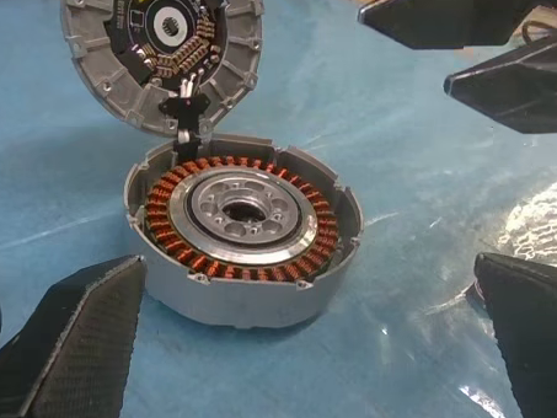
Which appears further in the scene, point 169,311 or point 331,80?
point 331,80

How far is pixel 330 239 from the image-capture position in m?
0.192

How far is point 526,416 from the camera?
3.38 inches

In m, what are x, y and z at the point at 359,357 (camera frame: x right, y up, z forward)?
(0.029, -0.054, 0.175)

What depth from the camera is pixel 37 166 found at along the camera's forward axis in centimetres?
21.5

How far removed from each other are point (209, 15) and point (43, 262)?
0.128 metres

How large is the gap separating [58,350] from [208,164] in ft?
0.512

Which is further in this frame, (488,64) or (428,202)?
(428,202)

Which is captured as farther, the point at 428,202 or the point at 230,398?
the point at 428,202

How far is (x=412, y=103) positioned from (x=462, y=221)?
0.424 feet

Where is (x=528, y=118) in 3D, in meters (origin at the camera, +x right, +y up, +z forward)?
(0.077, 0.028, 0.152)

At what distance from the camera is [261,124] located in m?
0.286

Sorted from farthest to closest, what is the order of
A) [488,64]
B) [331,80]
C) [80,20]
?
[331,80]
[80,20]
[488,64]

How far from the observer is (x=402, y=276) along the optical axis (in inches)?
8.33

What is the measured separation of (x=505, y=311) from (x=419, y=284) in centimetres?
11.7

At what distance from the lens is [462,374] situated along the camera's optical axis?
0.179 m

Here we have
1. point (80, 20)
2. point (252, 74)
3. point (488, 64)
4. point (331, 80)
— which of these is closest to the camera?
point (488, 64)

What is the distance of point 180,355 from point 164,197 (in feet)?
0.214

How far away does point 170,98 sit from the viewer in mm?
206

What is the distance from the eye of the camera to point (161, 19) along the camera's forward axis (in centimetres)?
20.4

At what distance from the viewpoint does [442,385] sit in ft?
0.569

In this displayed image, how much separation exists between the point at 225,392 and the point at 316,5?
17.48 inches

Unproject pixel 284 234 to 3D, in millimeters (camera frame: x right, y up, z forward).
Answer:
(2, -10, 185)
